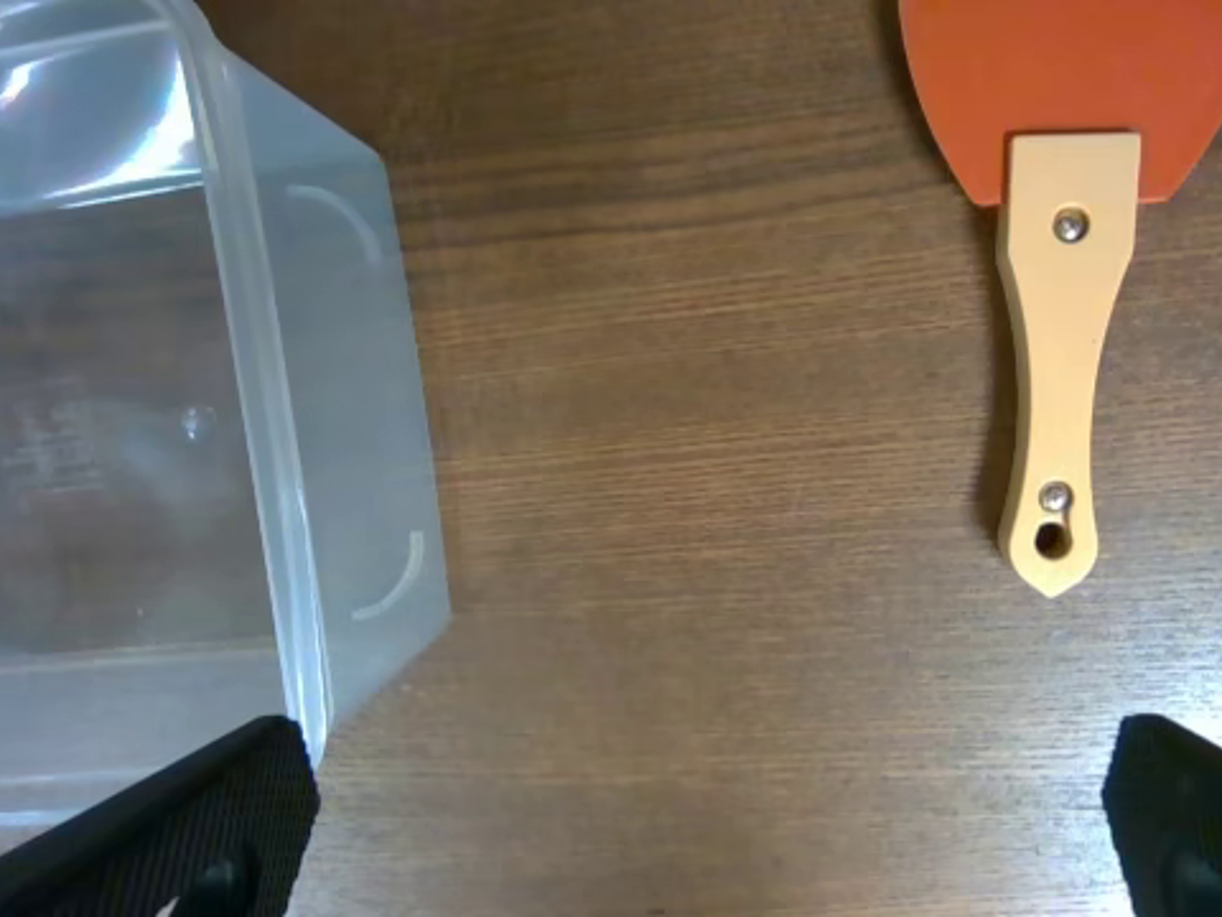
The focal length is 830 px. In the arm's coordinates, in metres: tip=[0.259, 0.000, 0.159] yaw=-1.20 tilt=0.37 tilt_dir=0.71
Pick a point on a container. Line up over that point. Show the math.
Container: at (171, 556)
Spot straight below the gripper: (768, 523)
Offset right in the picture ≈ -0.214 m
Offset up in the picture ≈ -0.019 m
Picture right, in the arm's axes = (cos(yaw), sin(yaw)) = (cos(-1.20), sin(-1.20)) = (0.362, -0.932)
Picture up, in the arm's axes = (-sin(yaw), cos(yaw)) = (0.932, 0.362)
Move = offset right × picture right + offset up × picture up = -0.214 × (0.362, -0.932) + (-0.019) × (0.932, 0.362) = (-0.095, 0.193) m
Goal = tip + move = (0.259, 0.000) + (-0.095, 0.193) = (0.164, 0.193) m
Distance to move = √((-0.095)² + 0.193²) = 0.215 m
Already lined up (within 0.02 m)? 0.215 ≥ 0.02, so no
